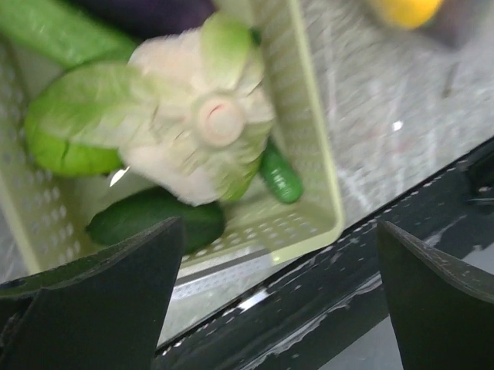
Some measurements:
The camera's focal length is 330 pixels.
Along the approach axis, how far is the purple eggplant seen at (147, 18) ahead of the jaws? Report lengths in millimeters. Something like 156 mm.
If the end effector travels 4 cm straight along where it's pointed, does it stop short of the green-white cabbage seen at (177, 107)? yes
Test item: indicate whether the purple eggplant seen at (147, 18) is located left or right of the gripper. Confirmed: left.
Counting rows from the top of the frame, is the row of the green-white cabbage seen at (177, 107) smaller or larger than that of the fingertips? The row number is smaller for the green-white cabbage seen at (177, 107).
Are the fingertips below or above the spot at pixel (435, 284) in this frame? In the frame, the fingertips are above the spot at pixel (435, 284).
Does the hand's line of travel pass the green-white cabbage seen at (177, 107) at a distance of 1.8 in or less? no
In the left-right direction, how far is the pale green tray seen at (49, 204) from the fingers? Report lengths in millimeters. For the pale green tray seen at (49, 204): 167 mm to the left.
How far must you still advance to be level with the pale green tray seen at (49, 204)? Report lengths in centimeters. About 6 cm along the axis.
